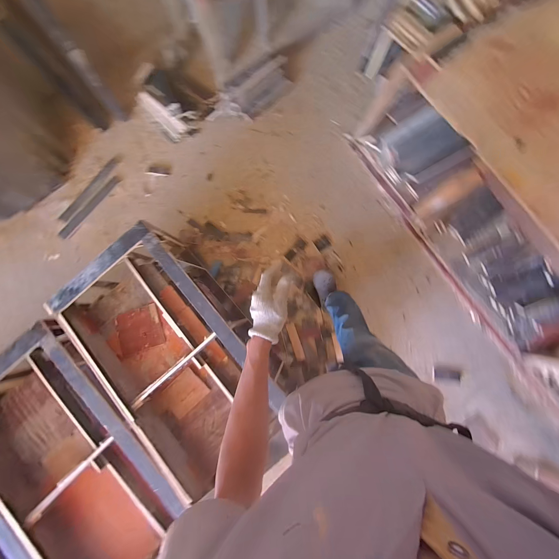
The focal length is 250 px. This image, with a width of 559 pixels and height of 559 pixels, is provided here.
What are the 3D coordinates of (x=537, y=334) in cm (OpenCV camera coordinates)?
(146.9, 31.4, 141.6)

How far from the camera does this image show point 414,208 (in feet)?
4.853

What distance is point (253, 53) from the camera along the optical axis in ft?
4.990

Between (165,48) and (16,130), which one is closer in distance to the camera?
(16,130)

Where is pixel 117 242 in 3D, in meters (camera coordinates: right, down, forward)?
(-0.779, -0.176, 1.194)

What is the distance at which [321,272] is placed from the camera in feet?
4.667

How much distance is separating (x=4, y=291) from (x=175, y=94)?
1.727 metres

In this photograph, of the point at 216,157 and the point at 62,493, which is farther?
the point at 216,157

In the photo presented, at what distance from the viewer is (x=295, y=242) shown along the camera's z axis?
159.0 cm

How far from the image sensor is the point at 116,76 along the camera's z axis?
5.075 ft

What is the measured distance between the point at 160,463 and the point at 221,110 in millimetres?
1971

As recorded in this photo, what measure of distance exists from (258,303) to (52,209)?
1924 mm

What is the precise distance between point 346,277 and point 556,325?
3.761ft

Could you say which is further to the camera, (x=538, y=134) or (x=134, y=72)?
(x=134, y=72)

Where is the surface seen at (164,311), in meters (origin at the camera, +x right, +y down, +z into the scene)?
(-0.564, 0.155, 1.217)

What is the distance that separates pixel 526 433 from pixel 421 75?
6.495 ft

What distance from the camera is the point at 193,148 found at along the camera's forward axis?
1689 millimetres

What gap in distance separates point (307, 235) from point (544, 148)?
105.7 centimetres

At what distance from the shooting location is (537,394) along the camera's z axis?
1.452 metres

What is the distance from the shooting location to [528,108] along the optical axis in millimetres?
903

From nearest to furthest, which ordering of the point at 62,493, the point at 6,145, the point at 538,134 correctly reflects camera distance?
the point at 538,134 → the point at 62,493 → the point at 6,145

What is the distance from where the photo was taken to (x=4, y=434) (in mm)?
1200

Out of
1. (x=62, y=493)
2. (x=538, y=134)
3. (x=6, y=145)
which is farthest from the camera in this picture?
(x=6, y=145)
